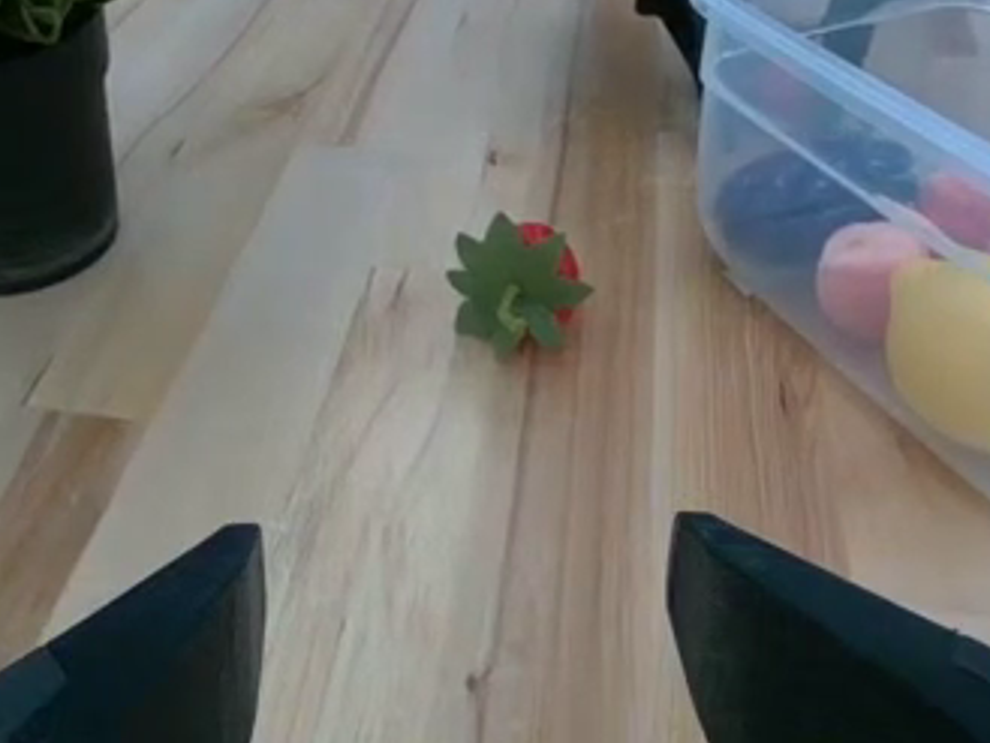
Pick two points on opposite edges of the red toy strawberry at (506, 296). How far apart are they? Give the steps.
Physical size ≈ 3.4 cm
Edges: (484, 339), (544, 227)
Size in the image = sqrt((544 - 484)^2 + (339 - 227)^2) = 127 px
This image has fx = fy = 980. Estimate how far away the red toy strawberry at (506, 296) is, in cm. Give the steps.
Depth = focal length * physical size / size in the image = 980 * 3.4 / 127 = 26.2 cm
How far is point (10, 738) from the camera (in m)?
0.06
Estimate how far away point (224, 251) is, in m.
0.32
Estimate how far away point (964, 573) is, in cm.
21.7
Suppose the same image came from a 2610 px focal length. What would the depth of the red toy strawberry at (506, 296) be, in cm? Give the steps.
Depth = focal length * physical size / size in the image = 2610 * 3.4 / 127 = 69.9 cm
